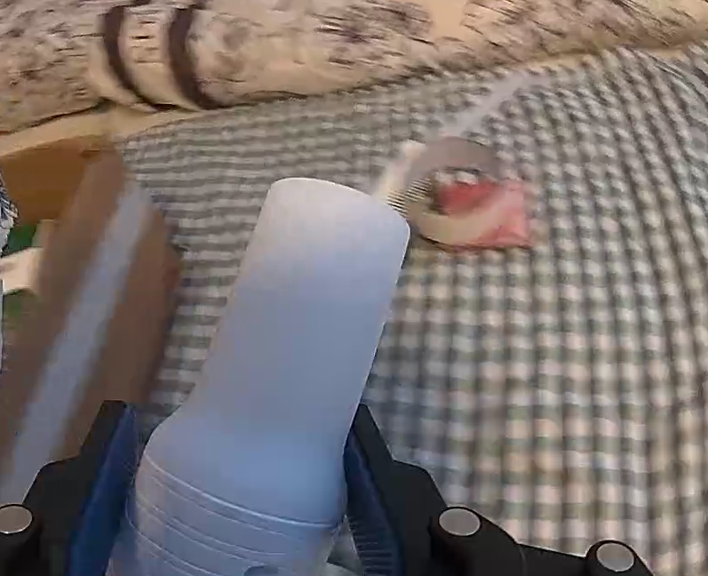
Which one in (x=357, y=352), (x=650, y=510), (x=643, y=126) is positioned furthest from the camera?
(x=643, y=126)

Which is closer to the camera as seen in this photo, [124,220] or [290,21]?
[124,220]

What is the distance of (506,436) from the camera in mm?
311

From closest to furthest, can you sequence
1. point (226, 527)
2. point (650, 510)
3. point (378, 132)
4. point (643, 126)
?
point (226, 527), point (650, 510), point (643, 126), point (378, 132)

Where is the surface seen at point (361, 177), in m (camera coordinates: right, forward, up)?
(0.008, 0.473, 0.095)

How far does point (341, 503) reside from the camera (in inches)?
3.92

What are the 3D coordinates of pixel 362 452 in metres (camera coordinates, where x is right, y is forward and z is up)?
(0.002, 0.100, -0.031)

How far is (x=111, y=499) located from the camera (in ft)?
0.277

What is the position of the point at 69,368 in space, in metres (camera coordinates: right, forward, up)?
(-0.164, 0.288, -0.049)

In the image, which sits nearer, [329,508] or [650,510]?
[329,508]

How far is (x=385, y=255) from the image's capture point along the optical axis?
0.375ft

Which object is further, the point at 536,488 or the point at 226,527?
the point at 536,488

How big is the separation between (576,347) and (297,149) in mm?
323

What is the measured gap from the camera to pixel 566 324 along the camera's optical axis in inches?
13.52

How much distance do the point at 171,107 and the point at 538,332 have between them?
1.656 ft

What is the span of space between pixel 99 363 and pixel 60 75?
485mm

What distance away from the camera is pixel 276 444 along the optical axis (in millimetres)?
100

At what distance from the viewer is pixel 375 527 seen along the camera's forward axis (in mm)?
83

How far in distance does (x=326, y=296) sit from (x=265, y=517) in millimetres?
43

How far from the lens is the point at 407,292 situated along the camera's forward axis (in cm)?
39.1

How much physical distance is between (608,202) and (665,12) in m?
0.242

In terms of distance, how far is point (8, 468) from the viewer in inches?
9.02

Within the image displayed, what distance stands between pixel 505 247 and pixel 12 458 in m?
0.346
